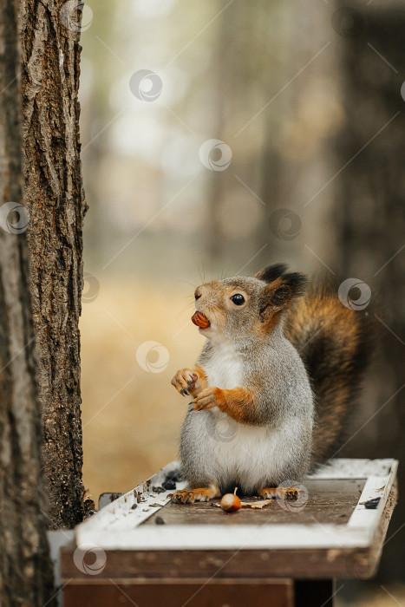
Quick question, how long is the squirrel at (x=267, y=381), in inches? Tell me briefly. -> It comes to about 8.9 inches.
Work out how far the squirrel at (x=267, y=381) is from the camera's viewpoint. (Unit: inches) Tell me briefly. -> Roughly 42.8 inches from the viewpoint.
